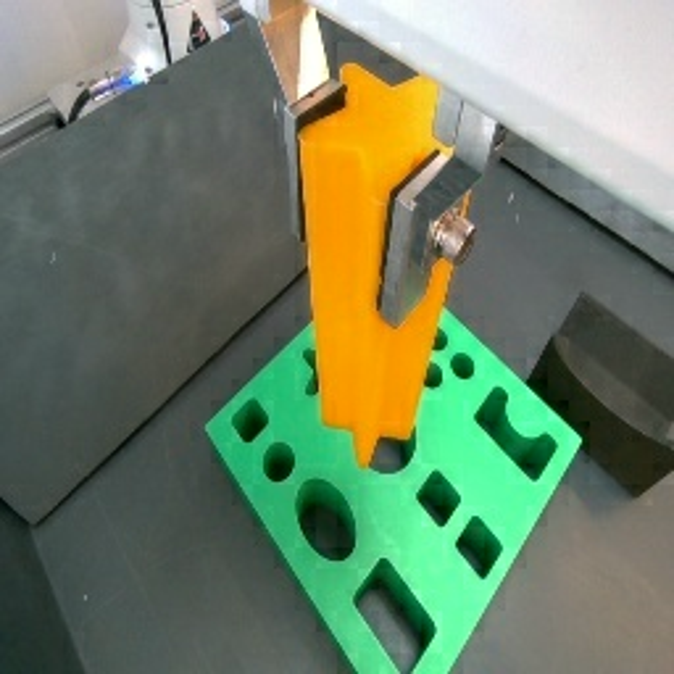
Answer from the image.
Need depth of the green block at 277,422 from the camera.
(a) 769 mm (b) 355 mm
(b)
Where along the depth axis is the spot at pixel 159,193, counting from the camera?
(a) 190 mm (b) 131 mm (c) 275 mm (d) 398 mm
(d)
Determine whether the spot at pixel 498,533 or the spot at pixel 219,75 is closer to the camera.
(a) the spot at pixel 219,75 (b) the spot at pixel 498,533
(b)
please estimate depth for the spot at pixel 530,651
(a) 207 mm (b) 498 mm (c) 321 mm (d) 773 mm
(c)
